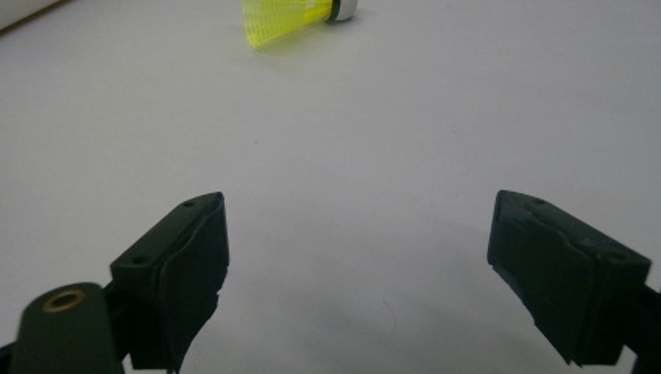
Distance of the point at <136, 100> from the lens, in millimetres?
211 millimetres

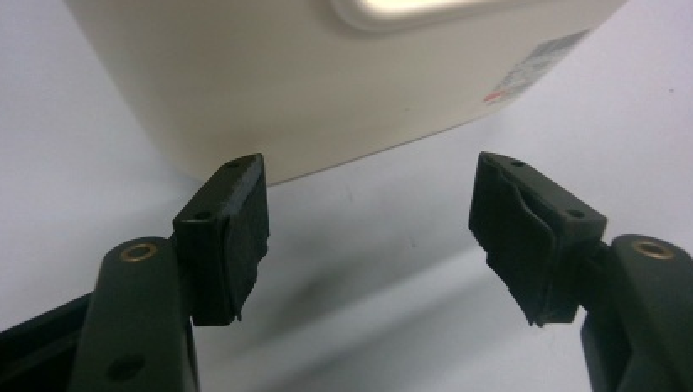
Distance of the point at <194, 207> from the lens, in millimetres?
77 millimetres

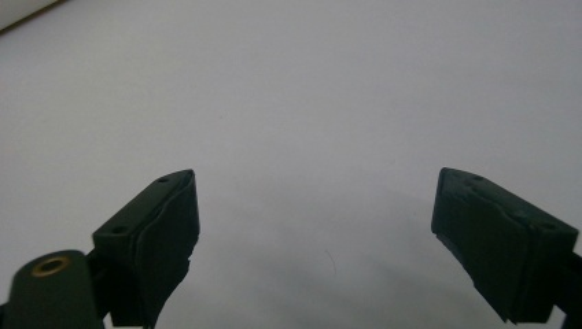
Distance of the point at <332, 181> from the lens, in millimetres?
146 millimetres

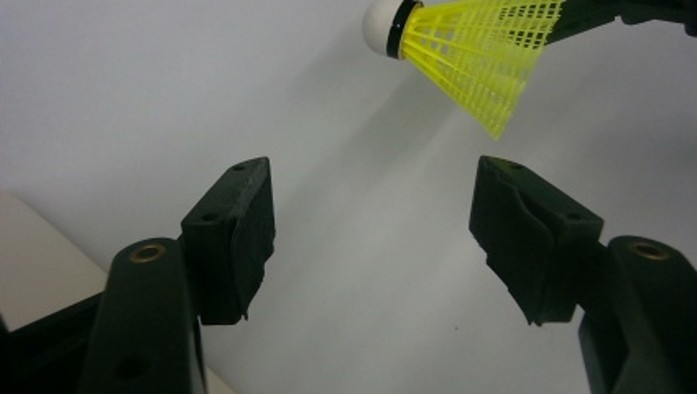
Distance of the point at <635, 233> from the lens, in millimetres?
234 millimetres

